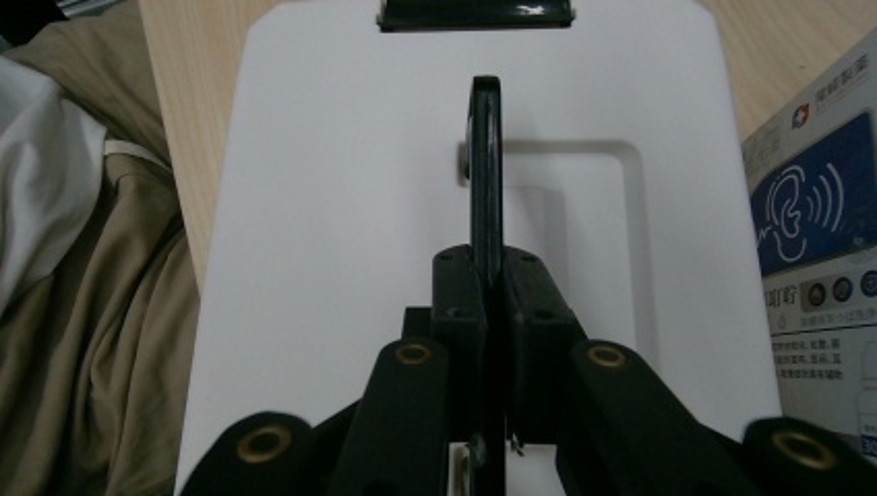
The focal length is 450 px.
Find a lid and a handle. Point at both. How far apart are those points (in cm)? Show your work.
Lid: at (342, 207), depth ≈ 14.2 cm
Handle: at (487, 156), depth ≈ 9.8 cm
Offset in the image plane ≈ 4.1 cm
Depth offset = 14.2 - 9.8 = 4.4 cm
Straight-line distance = √(offset in the image plane² + depth offset²) = √(4.1² + 4.4²) = 6.0 cm
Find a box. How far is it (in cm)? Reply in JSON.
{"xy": [818, 236], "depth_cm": 15.1}
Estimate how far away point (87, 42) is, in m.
0.355
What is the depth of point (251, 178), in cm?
14.7
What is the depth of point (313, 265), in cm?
13.7
